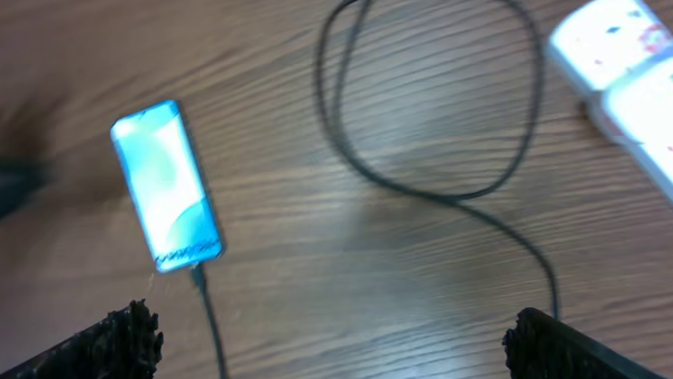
1. Depth of point (588, 283) from the viewer?
roughly 307 mm
2. So how far is point (157, 354) from the phone near (166, 184)? If it isn't there, say "None".
roughly 290 mm
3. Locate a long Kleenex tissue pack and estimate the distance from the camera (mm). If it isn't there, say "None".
None
